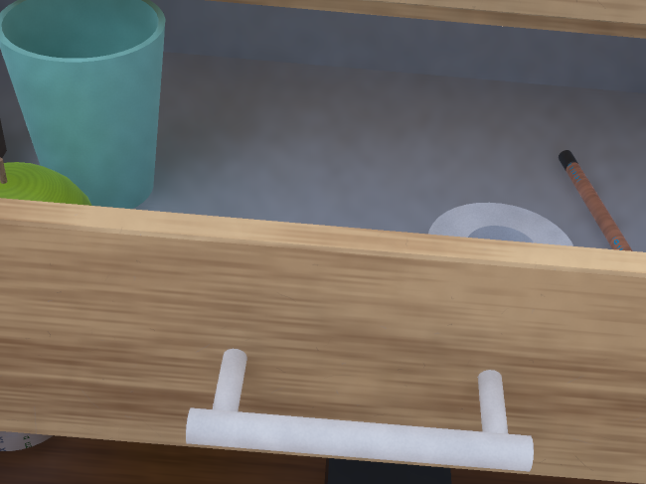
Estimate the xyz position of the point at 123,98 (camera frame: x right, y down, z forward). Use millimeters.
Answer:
(-85, -61, 390)

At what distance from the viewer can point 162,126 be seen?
0.494 metres

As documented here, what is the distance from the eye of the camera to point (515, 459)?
0.271 meters

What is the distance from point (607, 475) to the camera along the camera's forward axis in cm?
32.9

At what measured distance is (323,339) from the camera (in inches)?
11.55

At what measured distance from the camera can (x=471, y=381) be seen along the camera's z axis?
0.301 metres

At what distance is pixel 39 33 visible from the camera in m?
0.419

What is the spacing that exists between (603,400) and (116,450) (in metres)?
0.265

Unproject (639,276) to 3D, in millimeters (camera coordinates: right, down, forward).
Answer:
(94, 10, 268)

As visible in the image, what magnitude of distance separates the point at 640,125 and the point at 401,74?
5.70 inches

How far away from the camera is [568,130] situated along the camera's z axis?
51.5 centimetres

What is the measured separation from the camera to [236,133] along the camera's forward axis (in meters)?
0.493

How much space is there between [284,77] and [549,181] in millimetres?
171

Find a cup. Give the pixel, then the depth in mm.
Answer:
(88, 96), 381 mm

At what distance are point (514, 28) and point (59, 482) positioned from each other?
35.5cm
